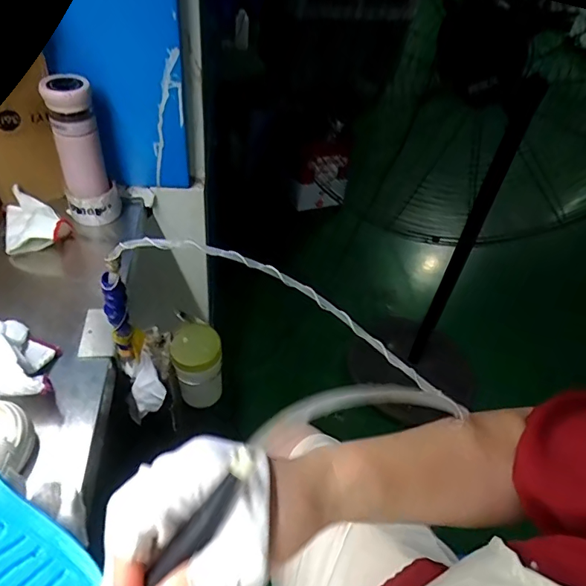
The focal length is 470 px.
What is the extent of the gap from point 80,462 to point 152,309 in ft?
1.871

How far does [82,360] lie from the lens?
0.619m

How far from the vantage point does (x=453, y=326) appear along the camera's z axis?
1.530 m

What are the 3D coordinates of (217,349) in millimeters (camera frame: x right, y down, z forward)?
(-112, 83, 696)

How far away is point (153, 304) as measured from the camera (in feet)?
3.542

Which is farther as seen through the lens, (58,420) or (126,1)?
(126,1)

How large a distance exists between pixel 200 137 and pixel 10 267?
0.402m

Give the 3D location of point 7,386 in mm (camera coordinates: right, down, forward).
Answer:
(-328, 107, 540)

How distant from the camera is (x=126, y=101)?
0.782m

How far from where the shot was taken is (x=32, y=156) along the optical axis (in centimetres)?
78.7

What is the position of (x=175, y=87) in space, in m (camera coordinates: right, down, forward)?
(-0.193, -0.337, 0.770)

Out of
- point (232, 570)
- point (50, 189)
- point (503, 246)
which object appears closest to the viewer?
point (232, 570)

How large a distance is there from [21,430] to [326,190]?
71.99 inches

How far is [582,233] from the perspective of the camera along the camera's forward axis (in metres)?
1.096

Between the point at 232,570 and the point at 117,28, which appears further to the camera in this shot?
the point at 117,28

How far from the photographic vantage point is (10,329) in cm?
63.1

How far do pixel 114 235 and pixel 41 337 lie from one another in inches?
10.61

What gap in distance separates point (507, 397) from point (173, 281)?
116.5 centimetres

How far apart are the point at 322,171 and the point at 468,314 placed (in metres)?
1.002

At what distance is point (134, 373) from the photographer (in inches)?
26.23

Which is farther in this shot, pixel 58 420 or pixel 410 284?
pixel 410 284

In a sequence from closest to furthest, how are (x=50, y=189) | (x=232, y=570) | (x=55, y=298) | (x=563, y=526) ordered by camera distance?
(x=232, y=570) < (x=563, y=526) < (x=55, y=298) < (x=50, y=189)

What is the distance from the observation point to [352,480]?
27.5cm
